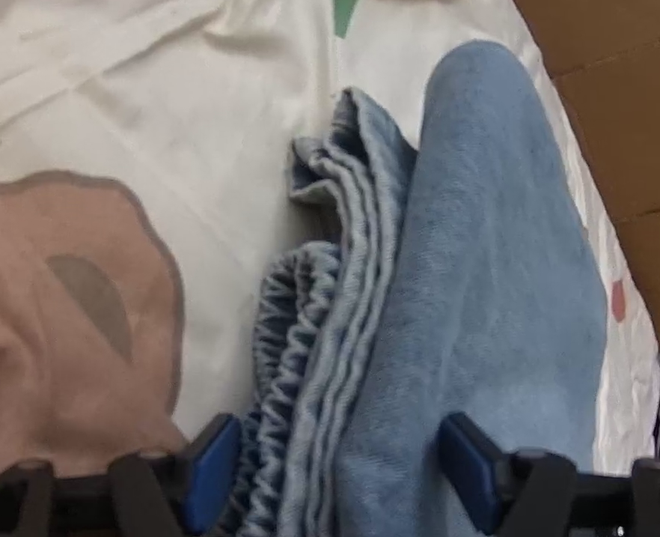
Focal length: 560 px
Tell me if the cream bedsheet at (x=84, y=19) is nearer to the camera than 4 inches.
no
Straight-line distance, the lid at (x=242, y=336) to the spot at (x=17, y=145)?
can't see any lid
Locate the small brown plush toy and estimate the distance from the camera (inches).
small brown plush toy not found
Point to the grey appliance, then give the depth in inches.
not in frame
